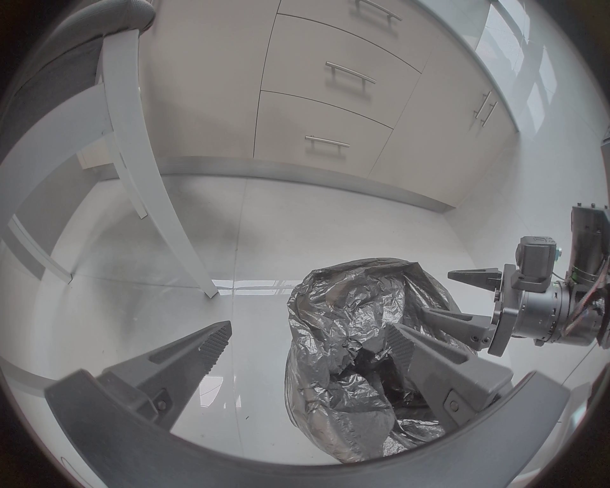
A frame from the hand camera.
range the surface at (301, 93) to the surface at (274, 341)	25 inches.
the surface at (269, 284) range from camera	15 inches.
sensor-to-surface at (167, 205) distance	6 inches.
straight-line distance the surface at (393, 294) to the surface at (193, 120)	25 inches.
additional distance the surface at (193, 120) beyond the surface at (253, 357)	3 inches.
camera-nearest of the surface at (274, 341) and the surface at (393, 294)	The surface at (393, 294).
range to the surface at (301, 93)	14 inches.
